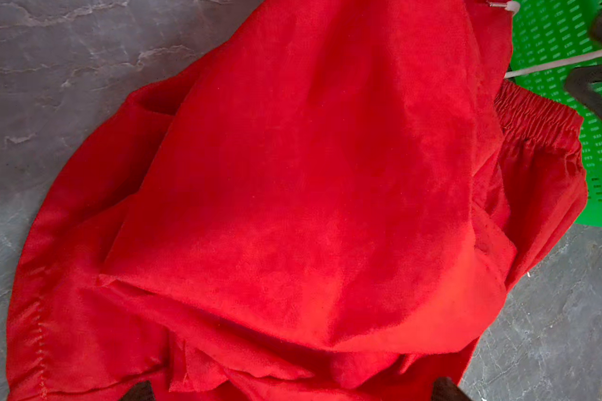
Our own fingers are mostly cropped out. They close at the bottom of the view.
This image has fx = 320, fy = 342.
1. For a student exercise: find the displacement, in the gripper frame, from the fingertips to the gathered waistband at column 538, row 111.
Should be 21.3 centimeters right, 4.1 centimeters up and 21.4 centimeters forward.
